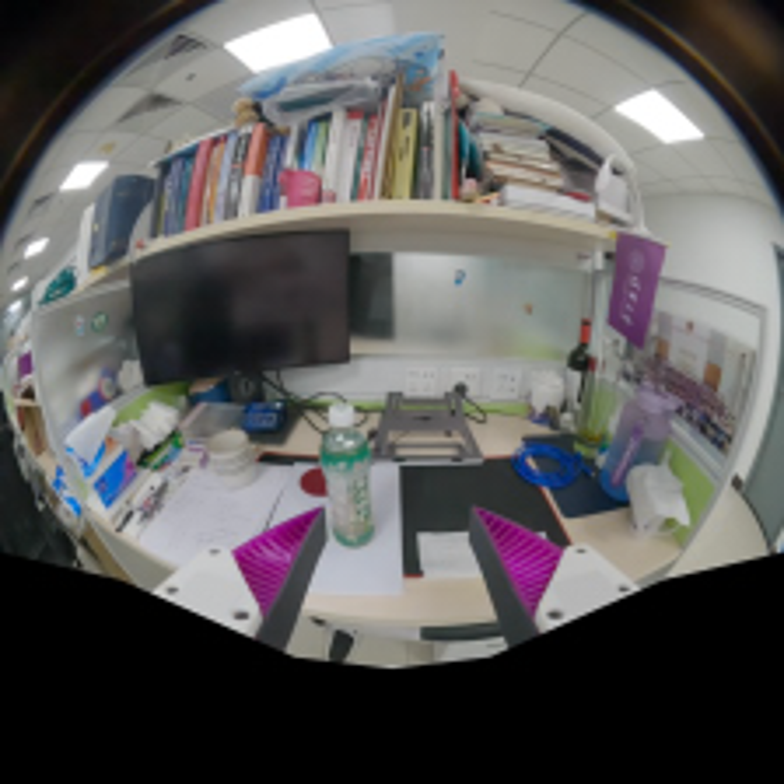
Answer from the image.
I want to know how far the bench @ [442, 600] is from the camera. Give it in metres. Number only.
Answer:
0.321
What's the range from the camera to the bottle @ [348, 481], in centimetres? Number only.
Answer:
35.5
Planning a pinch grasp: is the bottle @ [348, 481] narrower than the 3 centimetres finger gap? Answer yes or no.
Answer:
No.
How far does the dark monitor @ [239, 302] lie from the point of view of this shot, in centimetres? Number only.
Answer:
61.1
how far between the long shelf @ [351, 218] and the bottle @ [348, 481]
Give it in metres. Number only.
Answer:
0.442
